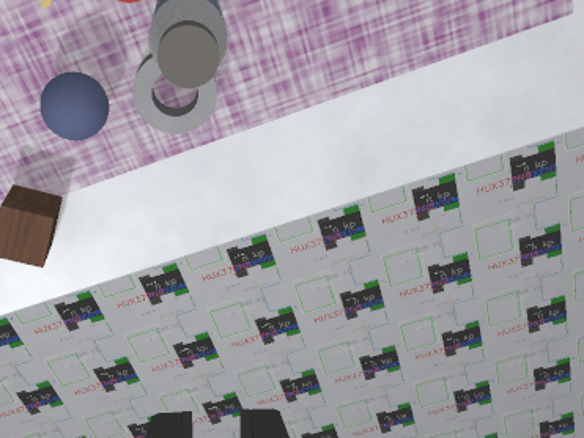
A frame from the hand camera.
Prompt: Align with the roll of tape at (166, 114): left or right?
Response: The roll of tape at (166, 114)? left.

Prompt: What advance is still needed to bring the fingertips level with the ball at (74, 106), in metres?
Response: Still 0.282 m.

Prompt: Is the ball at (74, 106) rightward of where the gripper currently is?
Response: Nope.

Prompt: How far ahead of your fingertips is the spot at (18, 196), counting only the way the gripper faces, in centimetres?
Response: 30.6 cm forward.

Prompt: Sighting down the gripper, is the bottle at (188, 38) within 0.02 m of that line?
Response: Nope.

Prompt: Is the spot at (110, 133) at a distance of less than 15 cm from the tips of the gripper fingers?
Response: Nope.

